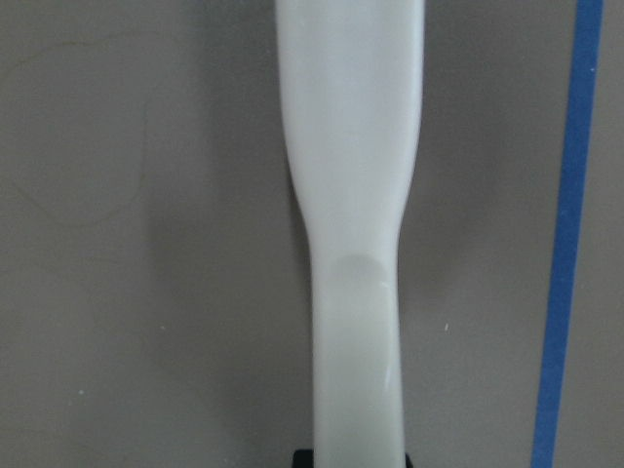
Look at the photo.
What distance is point (185, 83) from the camera at in centimeters?
The depth is 17.1 centimetres.

Quick one: depth of point (175, 237) in centimeters?
I'd say 18.3 centimetres.

What's the camera depth reading for point (452, 272) in centimeters?
18.6 centimetres, roughly.

how far between point (157, 398) and point (452, 272)
(in centimeters)
It comes to 13.8 centimetres.

How far is point (452, 438) away from point (533, 321) in centimeters?
Just about 6.3 centimetres.

Based on this photo, what's the distance between point (185, 83) and point (179, 200) in centimeters?
approx 4.5 centimetres

